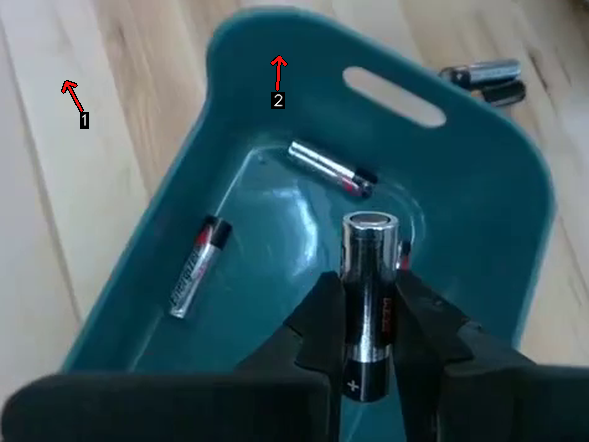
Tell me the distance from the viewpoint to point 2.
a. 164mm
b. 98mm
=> a
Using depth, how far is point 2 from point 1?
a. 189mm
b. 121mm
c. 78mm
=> b
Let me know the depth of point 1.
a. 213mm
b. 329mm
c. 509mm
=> a
